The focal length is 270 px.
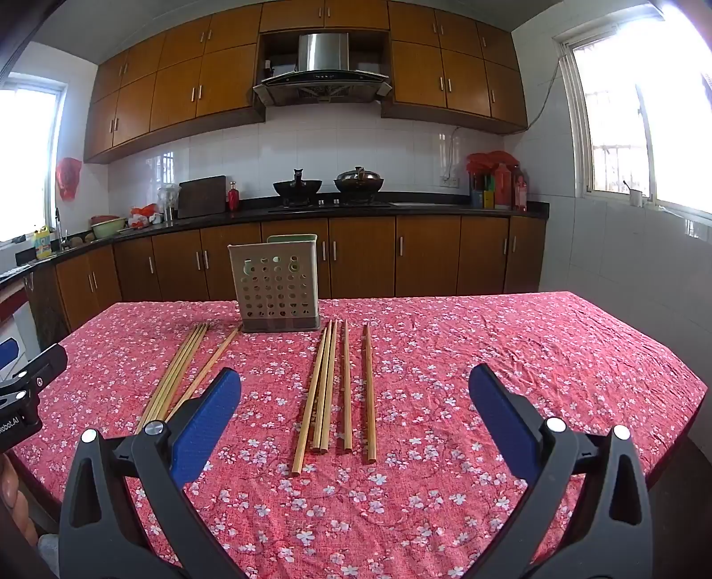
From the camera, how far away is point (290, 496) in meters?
0.17

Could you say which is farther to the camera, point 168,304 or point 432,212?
point 432,212

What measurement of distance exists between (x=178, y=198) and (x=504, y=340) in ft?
7.53

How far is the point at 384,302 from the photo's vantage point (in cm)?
55.4

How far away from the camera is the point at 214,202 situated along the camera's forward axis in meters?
1.83

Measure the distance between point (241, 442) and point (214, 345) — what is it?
0.21 m

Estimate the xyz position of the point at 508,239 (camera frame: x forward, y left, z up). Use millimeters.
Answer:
(1645, -1044, 338)

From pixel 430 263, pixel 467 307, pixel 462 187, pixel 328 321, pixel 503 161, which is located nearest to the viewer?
pixel 328 321

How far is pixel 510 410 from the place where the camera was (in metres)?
0.07

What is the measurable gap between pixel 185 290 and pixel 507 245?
2.14 metres

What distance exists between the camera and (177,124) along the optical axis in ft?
4.45

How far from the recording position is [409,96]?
1481mm

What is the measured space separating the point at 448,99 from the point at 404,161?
0.62 metres

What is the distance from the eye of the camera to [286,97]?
1.56 m

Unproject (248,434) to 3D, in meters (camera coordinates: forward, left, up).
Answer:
(0.225, 0.103, -0.140)

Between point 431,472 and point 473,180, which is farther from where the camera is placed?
point 473,180

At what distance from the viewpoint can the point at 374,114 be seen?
6.007 ft
